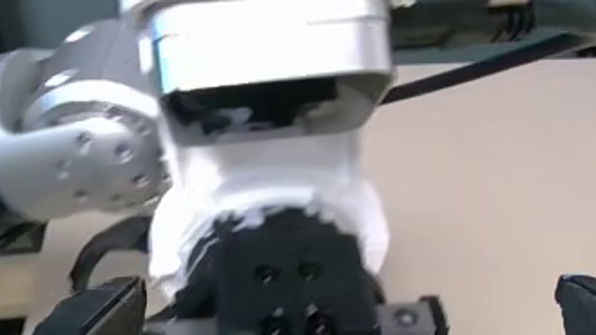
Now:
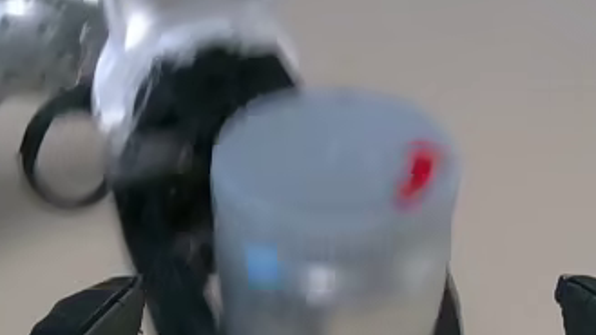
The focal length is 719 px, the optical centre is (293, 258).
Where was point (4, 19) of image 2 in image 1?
[81, 137]
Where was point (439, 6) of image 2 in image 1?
[548, 129]
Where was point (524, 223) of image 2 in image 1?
out of view
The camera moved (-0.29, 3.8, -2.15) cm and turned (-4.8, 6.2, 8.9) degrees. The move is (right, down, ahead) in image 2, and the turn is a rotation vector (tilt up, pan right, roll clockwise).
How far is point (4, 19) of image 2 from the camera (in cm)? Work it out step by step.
Match in image 1: (81, 137)
Lens distortion: small
Without the rotation = (81, 137) rotated by (4.8, -6.2, -8.9) degrees = (-33, 111)
Shift in y = 111 - 19 = 92 px
Pixels from centre = 111 - 258 = -147 px
Depth = (focal length * move down - pixels from centre * move ahead) / shift = (719 * 3.8 - (-147) * (-2.15)) / 92 = (2732.2 - 316.05) / 92 = 2416.15 / 92 = 26.3 cm
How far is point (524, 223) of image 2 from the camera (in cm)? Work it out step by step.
Match in image 1: out of view, so can't triangulate
Depth ≈ 43.9 cm
